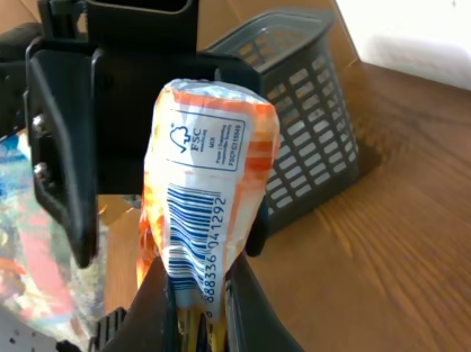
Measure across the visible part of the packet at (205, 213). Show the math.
Real span ~ 2.4 cm
Endpoints: (143, 196), (250, 226)
Span in pixels = sqrt((250 - 143)**2 + (226 - 196)**2) = 111 px
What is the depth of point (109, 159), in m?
0.167
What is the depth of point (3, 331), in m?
0.403
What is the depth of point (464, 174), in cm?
51.5
